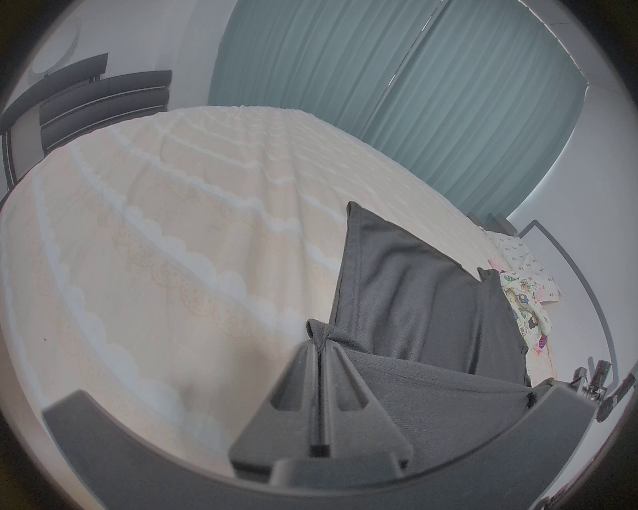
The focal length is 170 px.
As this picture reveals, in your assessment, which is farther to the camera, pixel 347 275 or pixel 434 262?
pixel 434 262

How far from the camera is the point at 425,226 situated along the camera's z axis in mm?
356

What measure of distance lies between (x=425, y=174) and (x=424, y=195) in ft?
3.049

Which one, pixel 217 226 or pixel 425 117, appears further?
pixel 425 117

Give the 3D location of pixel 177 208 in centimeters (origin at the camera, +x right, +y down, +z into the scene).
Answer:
(-12.4, -4.1, 12.4)

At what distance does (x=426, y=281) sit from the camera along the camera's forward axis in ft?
0.652

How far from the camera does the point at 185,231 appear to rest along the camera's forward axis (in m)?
0.114

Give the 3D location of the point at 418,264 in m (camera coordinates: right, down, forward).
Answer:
(0.140, 0.013, 0.219)

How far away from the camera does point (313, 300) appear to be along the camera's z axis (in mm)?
125

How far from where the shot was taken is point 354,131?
124.5 cm

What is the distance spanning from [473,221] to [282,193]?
1.859 metres

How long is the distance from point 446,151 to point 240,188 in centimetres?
166.6

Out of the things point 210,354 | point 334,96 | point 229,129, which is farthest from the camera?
point 334,96

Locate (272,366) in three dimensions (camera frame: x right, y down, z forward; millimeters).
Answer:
(-25, 63, 86)

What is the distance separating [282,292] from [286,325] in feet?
0.079

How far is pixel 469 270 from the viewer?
1.086ft

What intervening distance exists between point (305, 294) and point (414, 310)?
114mm

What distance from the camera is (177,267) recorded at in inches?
3.78

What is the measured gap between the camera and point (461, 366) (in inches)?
5.17

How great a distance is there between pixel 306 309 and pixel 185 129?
0.375 metres

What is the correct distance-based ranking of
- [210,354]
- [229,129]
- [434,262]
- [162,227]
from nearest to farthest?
[210,354] → [162,227] → [434,262] → [229,129]

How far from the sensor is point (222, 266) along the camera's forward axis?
112 millimetres

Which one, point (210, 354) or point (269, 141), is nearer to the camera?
point (210, 354)
